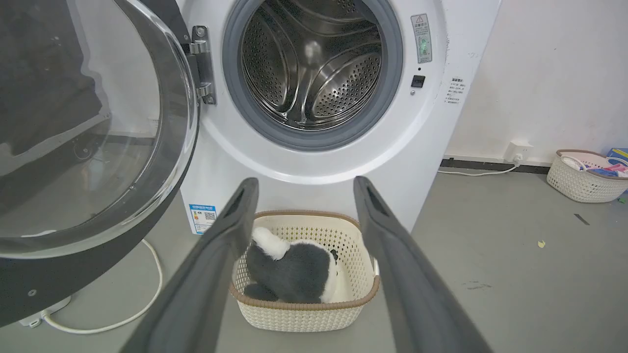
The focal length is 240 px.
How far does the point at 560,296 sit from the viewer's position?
610mm

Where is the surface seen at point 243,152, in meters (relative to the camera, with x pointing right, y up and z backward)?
(-0.157, 0.043, -0.547)

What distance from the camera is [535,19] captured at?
820 mm

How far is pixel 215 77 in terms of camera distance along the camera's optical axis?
463 millimetres

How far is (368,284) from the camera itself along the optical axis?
484 millimetres

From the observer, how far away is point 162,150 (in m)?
0.348

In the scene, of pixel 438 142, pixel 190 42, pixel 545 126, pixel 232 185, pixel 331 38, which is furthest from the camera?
pixel 545 126

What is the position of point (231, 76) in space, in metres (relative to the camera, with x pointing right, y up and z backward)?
(-0.156, 0.184, -0.462)

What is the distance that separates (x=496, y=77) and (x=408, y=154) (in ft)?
2.483

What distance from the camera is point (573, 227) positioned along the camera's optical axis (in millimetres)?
840

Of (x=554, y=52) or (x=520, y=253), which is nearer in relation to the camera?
(x=520, y=253)

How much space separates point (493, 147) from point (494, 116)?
0.162 m

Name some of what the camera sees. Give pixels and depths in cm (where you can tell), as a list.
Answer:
- cream basket (365, 289)
- white washing machine (324, 157): 55.0 cm

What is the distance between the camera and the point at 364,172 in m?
0.548

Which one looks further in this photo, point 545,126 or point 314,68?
point 545,126

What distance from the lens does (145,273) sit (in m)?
0.595

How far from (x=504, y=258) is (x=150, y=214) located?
0.924 metres

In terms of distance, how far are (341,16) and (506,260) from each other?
87.2 cm
